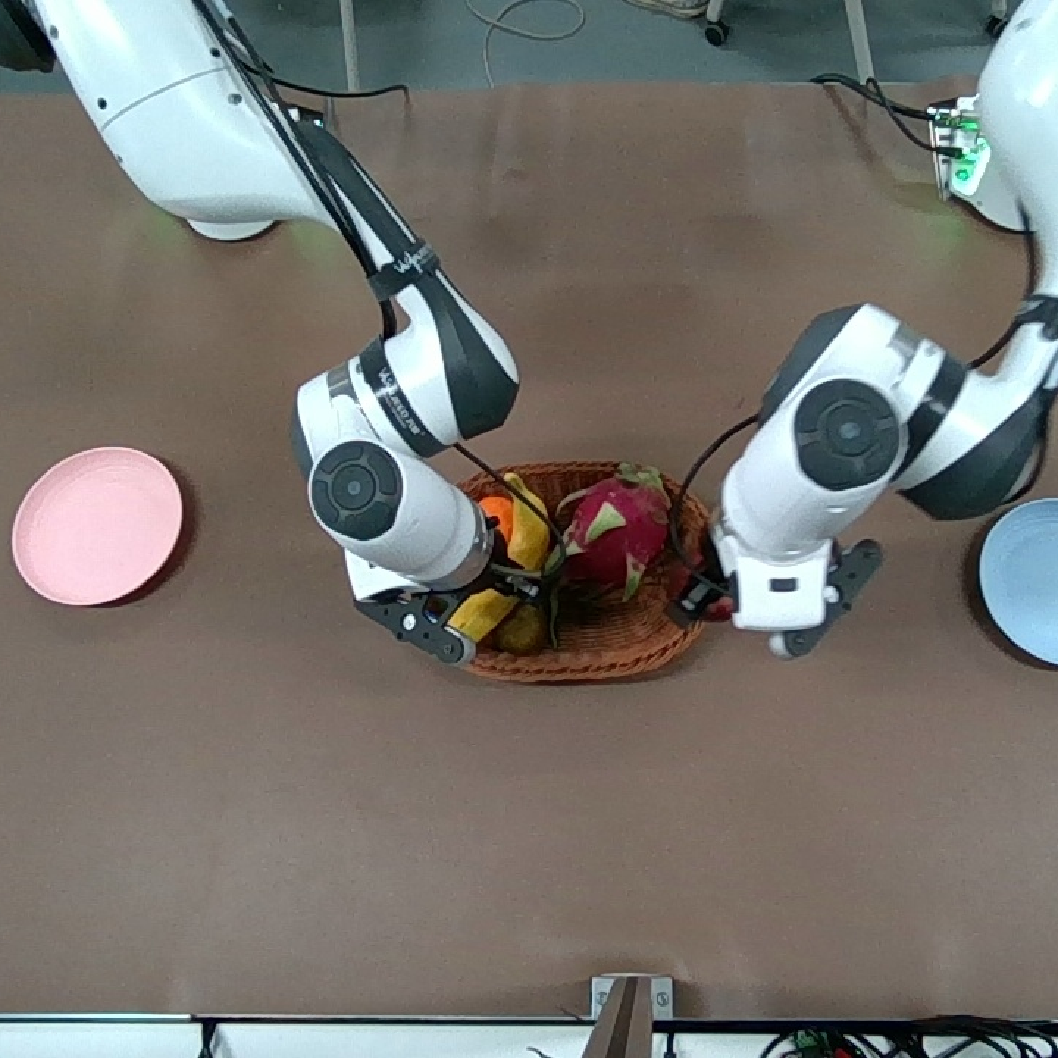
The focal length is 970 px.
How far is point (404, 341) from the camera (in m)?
0.736
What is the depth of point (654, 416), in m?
1.193
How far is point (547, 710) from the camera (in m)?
1.067
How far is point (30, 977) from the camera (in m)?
0.981
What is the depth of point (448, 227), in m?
1.302
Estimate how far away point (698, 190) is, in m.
1.302
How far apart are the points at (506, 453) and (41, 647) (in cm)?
57.1
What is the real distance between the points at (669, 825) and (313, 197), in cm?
70.0
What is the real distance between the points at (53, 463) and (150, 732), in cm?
36.1
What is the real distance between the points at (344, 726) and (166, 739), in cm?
19.5
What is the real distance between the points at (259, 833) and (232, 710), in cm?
14.0
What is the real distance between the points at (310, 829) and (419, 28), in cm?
221.3
